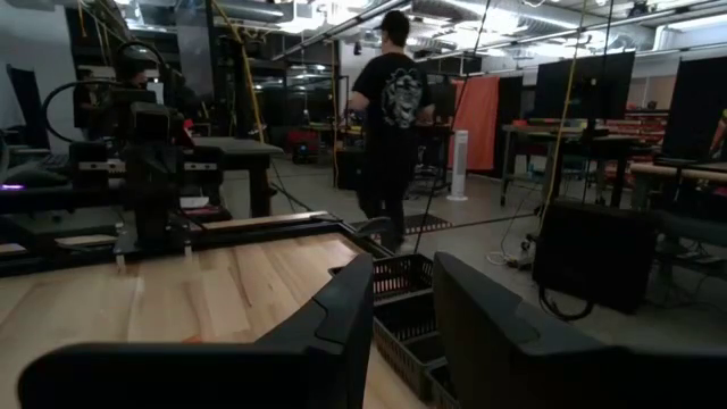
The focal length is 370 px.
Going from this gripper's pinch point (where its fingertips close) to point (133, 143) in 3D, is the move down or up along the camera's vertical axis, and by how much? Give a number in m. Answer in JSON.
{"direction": "up", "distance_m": 0.107}

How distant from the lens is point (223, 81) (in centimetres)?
100.5

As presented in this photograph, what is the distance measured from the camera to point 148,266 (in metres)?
0.61

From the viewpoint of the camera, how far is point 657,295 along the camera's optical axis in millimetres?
2051

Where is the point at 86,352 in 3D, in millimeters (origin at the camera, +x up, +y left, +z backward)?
(-14, 27, -35)

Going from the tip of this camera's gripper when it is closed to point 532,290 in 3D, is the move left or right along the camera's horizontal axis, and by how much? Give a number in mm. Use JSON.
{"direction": "right", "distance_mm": 941}

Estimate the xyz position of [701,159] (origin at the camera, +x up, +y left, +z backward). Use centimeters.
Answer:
(25.0, -183.7, -201.3)

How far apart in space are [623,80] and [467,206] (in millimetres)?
2059

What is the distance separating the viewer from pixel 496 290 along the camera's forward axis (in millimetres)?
81

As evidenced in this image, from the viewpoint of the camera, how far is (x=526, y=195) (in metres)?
4.19

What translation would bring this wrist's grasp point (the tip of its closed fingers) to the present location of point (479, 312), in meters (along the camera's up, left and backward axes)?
(-0.002, -0.011, 0.038)

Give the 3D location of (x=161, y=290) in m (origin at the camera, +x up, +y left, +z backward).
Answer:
(-0.123, 0.298, -0.533)

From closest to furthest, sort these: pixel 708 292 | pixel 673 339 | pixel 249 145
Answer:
pixel 249 145, pixel 673 339, pixel 708 292

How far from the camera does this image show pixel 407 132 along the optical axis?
2.05m

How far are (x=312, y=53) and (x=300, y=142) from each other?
1.31 meters

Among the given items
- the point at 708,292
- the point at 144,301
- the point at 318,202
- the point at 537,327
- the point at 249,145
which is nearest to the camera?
the point at 537,327

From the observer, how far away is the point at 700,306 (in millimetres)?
1941

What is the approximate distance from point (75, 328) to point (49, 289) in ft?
0.48

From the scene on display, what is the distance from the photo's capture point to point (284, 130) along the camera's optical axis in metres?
5.38

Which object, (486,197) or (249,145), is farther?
(486,197)

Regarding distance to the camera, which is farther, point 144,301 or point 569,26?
point 569,26

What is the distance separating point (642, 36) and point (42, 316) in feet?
21.46

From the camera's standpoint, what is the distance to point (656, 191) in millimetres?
2110

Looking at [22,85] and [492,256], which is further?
[22,85]

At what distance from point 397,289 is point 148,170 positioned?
15.53 inches

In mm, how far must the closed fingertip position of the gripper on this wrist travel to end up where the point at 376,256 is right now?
552

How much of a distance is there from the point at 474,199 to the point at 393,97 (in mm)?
2553
